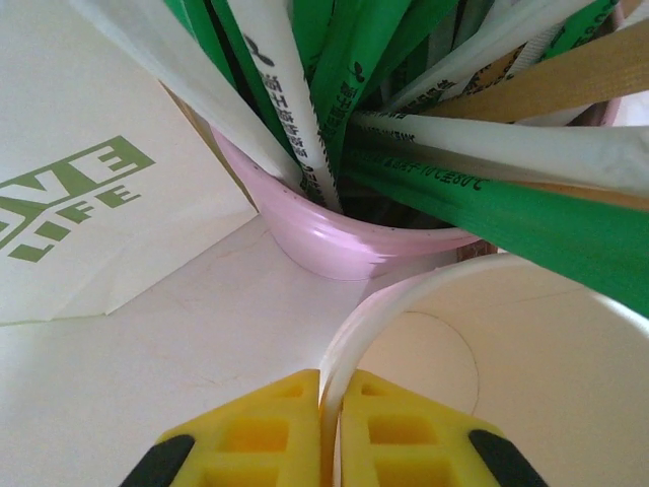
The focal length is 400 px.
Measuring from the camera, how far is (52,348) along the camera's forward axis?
229mm

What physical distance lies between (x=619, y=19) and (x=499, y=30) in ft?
0.115

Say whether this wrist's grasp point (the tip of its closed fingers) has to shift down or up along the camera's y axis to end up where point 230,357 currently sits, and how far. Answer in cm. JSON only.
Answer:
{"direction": "down", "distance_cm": 3.2}

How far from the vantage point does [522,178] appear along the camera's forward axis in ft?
0.223

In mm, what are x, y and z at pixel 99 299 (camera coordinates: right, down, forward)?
(-116, 29, 203)

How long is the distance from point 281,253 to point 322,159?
158 millimetres

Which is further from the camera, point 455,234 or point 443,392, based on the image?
point 443,392

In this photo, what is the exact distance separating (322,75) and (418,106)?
0.162 feet

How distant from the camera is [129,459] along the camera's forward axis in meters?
0.221

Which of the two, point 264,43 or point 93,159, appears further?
point 93,159

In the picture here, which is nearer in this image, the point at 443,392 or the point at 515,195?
the point at 515,195

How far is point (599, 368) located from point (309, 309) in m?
0.154

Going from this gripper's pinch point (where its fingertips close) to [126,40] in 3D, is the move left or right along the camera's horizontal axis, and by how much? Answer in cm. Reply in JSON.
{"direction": "left", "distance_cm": 2.3}

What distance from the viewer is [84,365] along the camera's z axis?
0.228 m

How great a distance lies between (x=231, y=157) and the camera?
0.301ft

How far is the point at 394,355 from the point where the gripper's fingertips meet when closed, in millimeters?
46

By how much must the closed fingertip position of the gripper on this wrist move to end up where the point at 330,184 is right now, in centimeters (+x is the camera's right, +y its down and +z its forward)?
(0.0, -4.9, 0.4)

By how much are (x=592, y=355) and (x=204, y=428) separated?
10.2 cm

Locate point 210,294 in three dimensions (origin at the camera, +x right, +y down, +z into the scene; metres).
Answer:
(-0.068, 0.031, 0.236)

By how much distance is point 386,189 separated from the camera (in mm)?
117

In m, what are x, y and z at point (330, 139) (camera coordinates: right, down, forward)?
(0.001, -0.026, 0.101)

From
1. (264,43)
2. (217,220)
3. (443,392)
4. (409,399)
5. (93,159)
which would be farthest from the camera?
(217,220)

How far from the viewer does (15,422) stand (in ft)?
0.730

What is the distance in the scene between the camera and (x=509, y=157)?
0.216 feet

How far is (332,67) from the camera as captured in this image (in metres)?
0.083

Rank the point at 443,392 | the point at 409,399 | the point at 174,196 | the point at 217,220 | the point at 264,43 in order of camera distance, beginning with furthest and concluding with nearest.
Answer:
the point at 217,220 → the point at 174,196 → the point at 443,392 → the point at 409,399 → the point at 264,43

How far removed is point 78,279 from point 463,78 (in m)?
0.168
